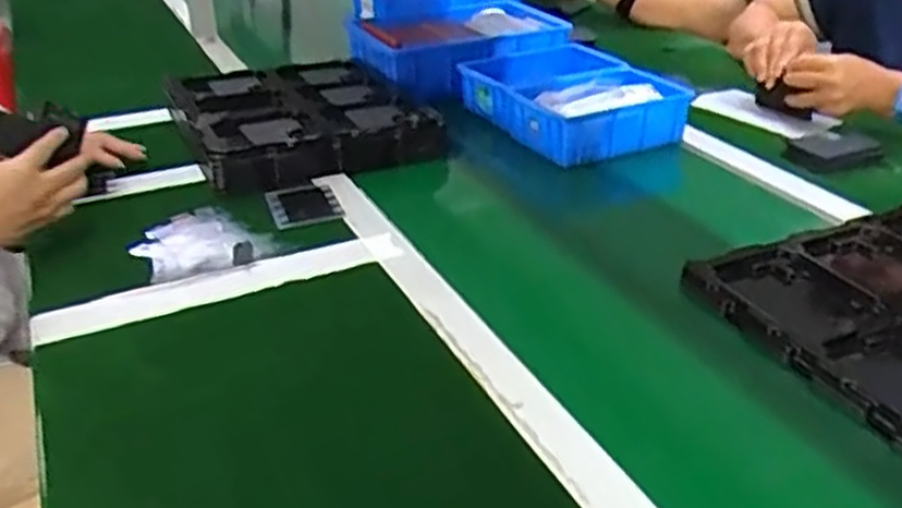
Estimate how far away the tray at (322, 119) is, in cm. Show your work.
Opposite edges: (185, 141), (435, 110)
True size ≈ 30.3 cm
Size in pixels = √((435 − 185)² + (141 − 110)²) = 252 px
Focal length ≈ 860 px
Depth = focal length × true size ÷ size in pixels = 860 × 30.3 ÷ 252 = 103.4 cm
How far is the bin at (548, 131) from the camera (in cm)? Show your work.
Opposite edges: (492, 124), (687, 87)
True size ≈ 25.1 cm
Size in pixels = √((687 − 492)² + (124 − 87)²) = 198 px
Depth = focal length × true size ÷ size in pixels = 860 × 25.1 ÷ 198 = 109.0 cm
